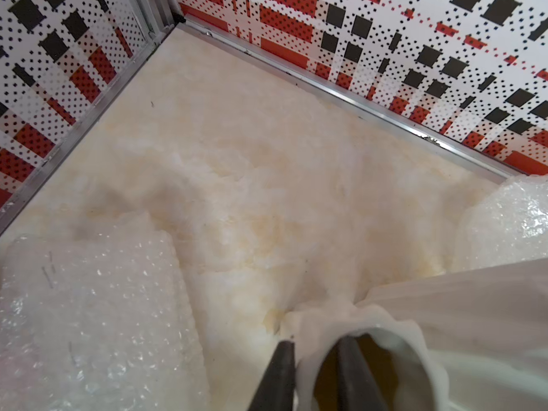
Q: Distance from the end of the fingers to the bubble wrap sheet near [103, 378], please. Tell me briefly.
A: From the end effector fingertips to the bubble wrap sheet near [103, 378] it is 13.9 cm.
